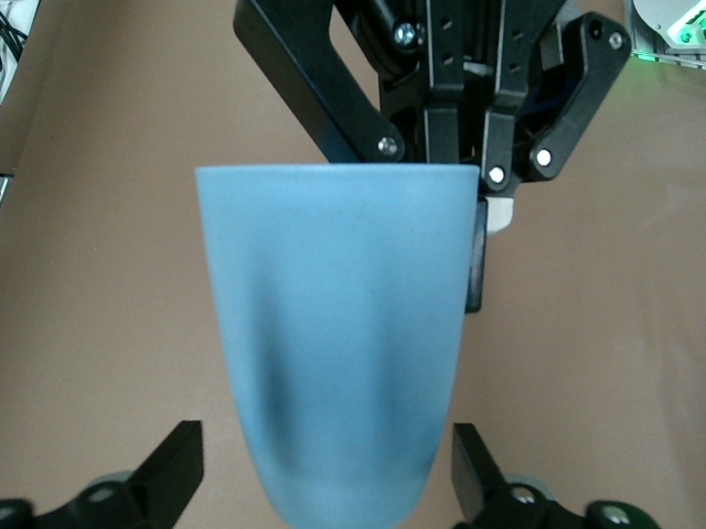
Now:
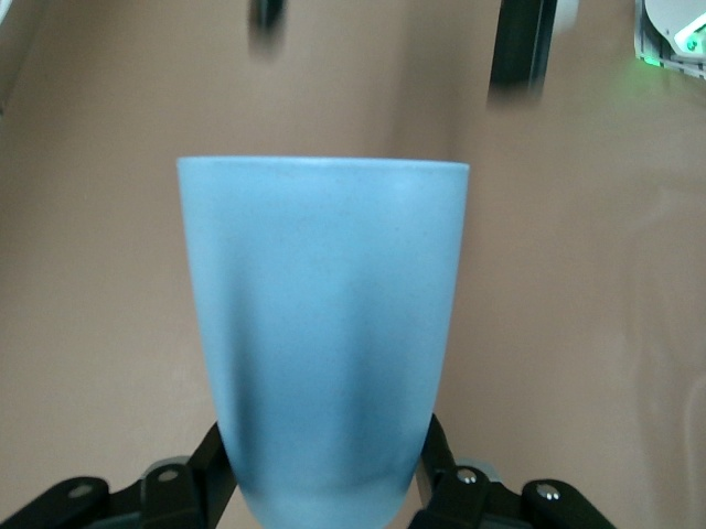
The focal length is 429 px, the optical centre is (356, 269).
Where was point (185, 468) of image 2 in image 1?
on the gripper
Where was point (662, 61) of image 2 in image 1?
[657, 55]
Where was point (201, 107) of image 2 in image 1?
[199, 151]
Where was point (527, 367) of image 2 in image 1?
[545, 381]
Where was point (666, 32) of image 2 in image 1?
[658, 27]
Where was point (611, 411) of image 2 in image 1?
[637, 420]
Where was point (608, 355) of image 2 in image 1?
[628, 362]
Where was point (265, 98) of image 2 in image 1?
[260, 136]
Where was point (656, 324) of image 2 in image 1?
[676, 326]
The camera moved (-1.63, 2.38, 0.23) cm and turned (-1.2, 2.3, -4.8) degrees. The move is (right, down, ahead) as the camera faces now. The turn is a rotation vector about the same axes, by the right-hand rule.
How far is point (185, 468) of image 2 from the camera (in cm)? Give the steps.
Same point in image 1: it moves with the camera, so can't triangulate
Depth ≈ 11.6 cm
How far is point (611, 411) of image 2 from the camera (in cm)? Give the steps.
Same point in image 1: (637, 420)
Lens distortion: small
With the camera's turn undone = (637, 420) rotated by (1.2, -2.3, 4.8) degrees = (598, 428)
Shift in y = 428 - 411 = 17 px
Pixels from centre = 428 - 269 = 159 px
Depth = (focal length · move down - pixels from centre · move ahead) / shift = (429 · 2.38 - 159 · 0.23) / 17 = (1021.02 - 36.57) / 17 = 984.45 / 17 = 57.9 cm
